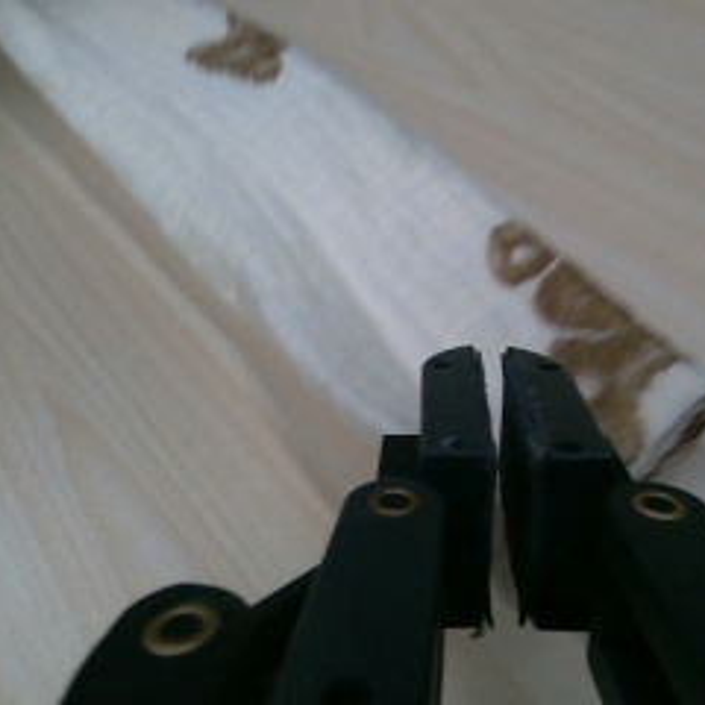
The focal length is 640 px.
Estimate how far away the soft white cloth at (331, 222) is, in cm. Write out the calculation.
True span ~ 7.0 cm
Endpoints: (253, 319), (403, 134)
Span in pixels = sqrt((403 - 253)**2 + (319 - 134)**2) = 238 px
Distance = focal length * true span / span in pixels = 640 * 7.0 / 238 = 18.8 cm
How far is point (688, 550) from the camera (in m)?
0.061
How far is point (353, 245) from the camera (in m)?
0.170
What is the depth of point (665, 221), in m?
0.188
